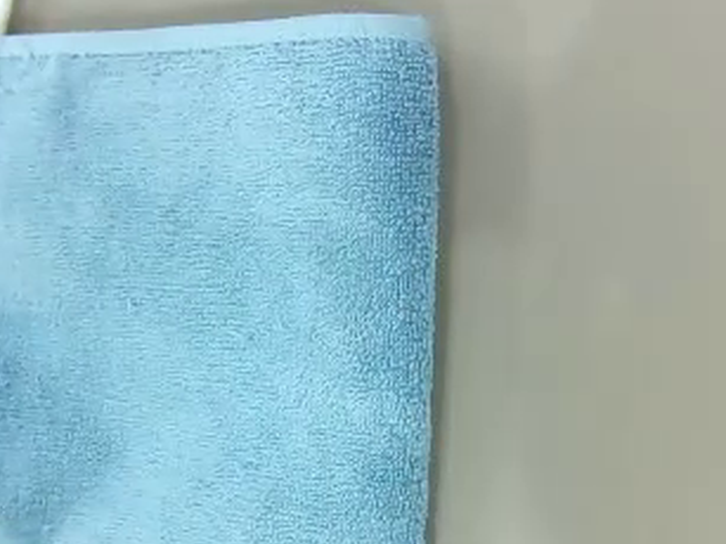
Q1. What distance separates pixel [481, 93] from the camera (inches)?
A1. The depth is 9.5 inches.

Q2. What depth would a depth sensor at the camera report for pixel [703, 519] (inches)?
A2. Pixel [703, 519] sits about 9.3 inches away.

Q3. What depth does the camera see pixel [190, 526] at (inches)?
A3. Looks like 10.7 inches.

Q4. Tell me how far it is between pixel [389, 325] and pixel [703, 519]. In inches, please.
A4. Straight line: 4.4 inches.

